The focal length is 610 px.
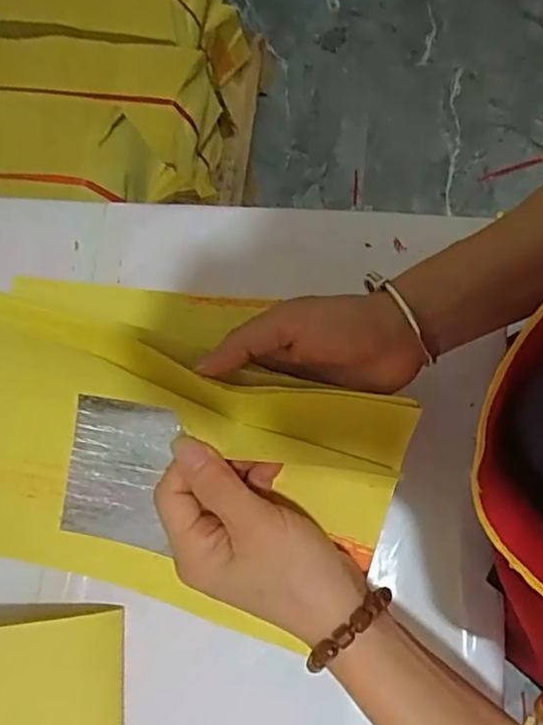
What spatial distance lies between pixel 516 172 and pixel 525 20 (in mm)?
467

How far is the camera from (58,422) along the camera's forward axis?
1.123ft

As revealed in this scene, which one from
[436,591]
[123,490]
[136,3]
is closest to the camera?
[123,490]

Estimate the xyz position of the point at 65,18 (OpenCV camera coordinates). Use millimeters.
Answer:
(-365, -623, 1178)

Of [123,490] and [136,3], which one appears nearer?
[123,490]

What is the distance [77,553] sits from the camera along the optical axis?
368 millimetres

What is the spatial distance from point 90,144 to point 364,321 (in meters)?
0.909

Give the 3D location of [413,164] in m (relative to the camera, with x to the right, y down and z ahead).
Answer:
(0.355, -0.491, 1.484)

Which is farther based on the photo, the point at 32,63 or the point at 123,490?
the point at 32,63

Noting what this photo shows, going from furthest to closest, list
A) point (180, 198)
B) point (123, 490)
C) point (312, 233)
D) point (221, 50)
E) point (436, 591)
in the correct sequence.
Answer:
point (221, 50), point (180, 198), point (312, 233), point (436, 591), point (123, 490)

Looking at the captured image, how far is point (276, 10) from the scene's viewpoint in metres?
1.616

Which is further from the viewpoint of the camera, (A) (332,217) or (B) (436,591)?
(A) (332,217)

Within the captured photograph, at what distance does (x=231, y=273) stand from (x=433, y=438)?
205mm

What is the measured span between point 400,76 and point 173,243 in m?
1.284

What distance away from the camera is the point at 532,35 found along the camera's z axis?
151.8 cm

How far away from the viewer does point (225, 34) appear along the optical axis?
1.339 meters

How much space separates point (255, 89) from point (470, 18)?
61.8 centimetres

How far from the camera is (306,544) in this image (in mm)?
278

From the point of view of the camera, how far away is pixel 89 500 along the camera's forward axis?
0.360 m

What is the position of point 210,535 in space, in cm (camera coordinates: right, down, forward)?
(-2.6, 7.9, 28.6)

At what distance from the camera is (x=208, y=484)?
28.9 cm

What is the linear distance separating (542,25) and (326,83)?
0.596 meters

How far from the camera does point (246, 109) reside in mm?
1505
